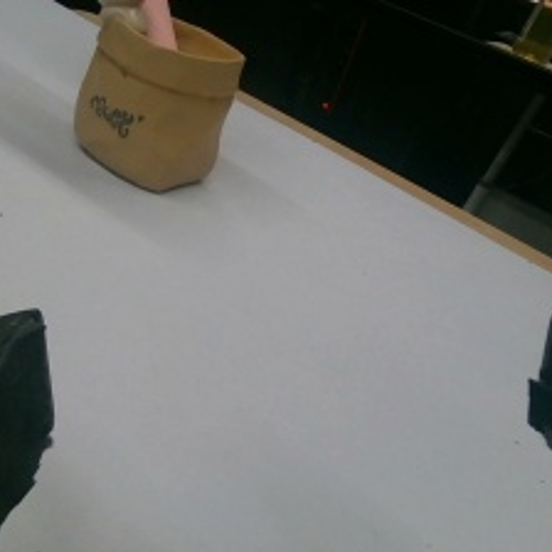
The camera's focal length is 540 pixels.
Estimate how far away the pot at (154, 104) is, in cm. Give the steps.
True size ≈ 8.0 cm
Edges: (81, 81), (223, 123)
Size in pixels = √((223 − 81)² + (123 − 81)²) = 148 px
Depth = focal length × true size / size in pixels = 540 × 8.0 / 148 = 29.2 cm
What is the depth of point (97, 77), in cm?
28.3
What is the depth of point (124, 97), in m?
0.27
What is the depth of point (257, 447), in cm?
17.9
